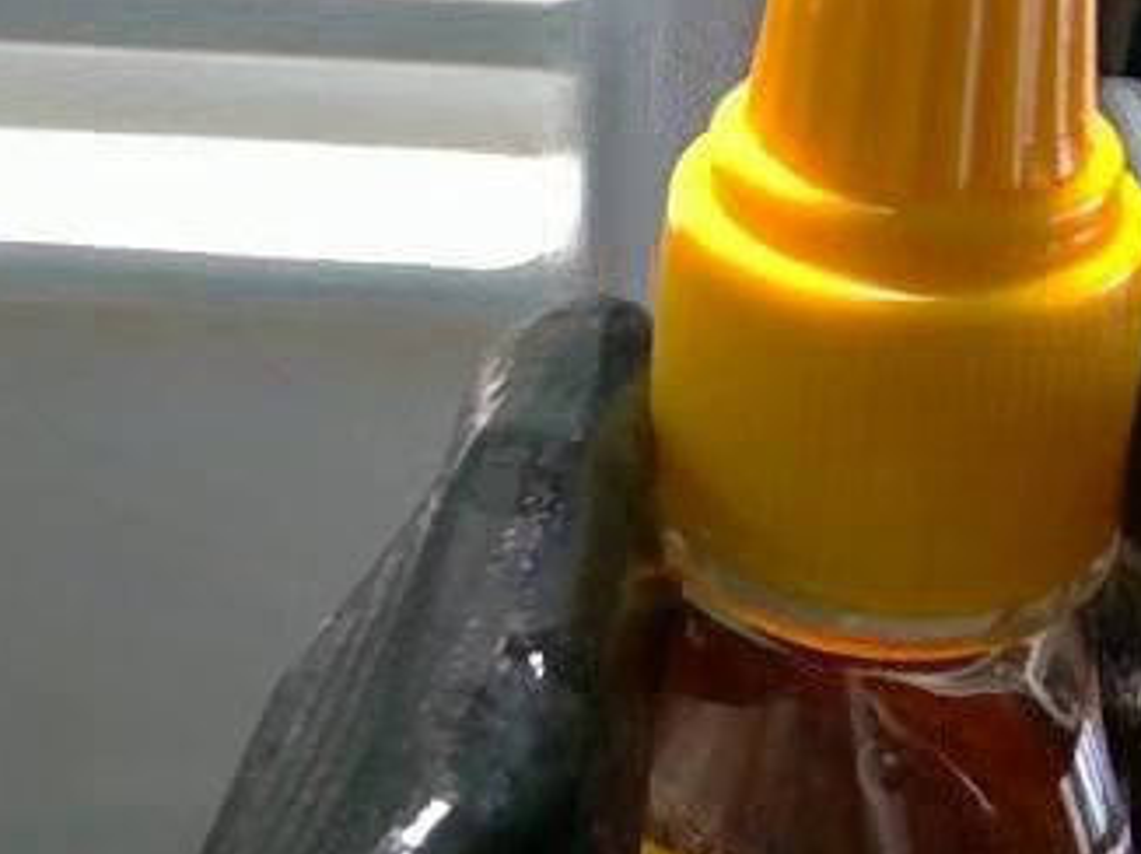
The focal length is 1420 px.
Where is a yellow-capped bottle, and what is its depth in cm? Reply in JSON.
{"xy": [911, 232], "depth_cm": 7.0}
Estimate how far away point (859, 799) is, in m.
0.082
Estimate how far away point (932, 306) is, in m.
0.070
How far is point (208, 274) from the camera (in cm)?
22.1
